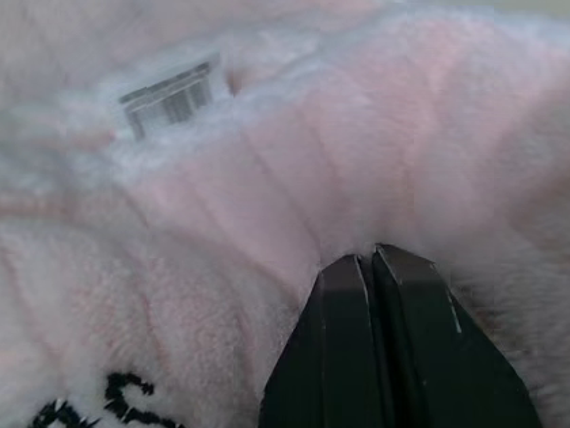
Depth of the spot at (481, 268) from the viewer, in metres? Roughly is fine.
0.08 m
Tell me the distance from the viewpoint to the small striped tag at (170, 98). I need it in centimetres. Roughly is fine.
11 cm
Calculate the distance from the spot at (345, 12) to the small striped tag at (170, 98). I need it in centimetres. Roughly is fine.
4 cm
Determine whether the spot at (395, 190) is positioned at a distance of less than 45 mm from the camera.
No
